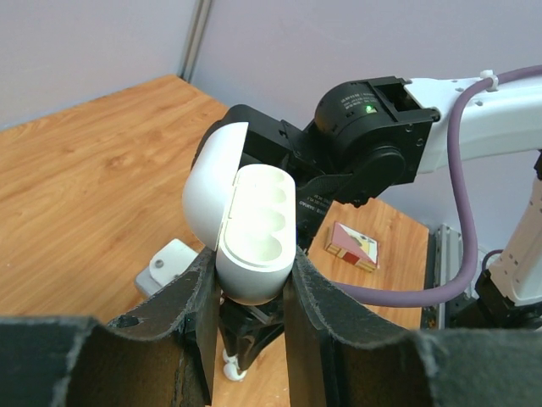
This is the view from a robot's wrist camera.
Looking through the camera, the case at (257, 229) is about 12.0 cm away.
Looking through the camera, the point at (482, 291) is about 55.9 cm away.
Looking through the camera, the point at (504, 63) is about 68.3 cm away.
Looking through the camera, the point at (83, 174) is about 54.1 cm away.
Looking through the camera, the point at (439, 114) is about 25.9 cm away.
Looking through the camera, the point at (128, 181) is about 56.9 cm away.
